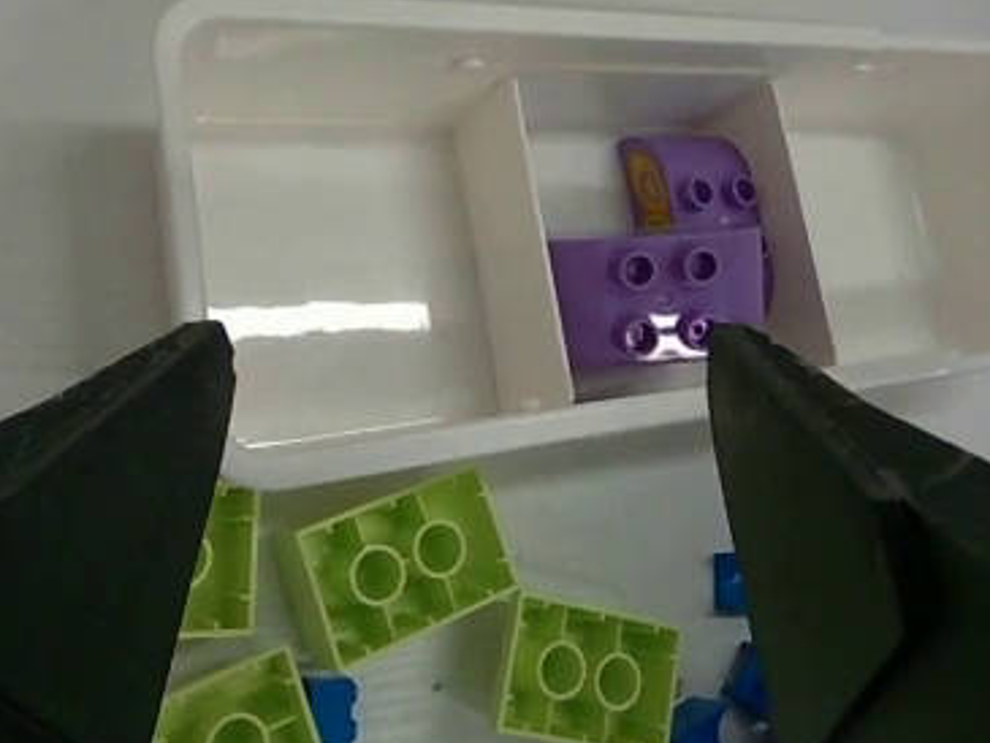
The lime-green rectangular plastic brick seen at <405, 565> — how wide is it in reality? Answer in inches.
around 1.2 in

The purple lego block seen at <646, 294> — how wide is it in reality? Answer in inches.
around 1.2 in

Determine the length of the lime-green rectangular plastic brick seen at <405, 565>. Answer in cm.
around 4.9 cm

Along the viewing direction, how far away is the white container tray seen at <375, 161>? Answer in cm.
around 28.4 cm

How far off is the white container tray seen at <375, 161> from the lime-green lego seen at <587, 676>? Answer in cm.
around 14.1 cm

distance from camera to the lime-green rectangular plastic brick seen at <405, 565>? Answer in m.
around 0.244 m

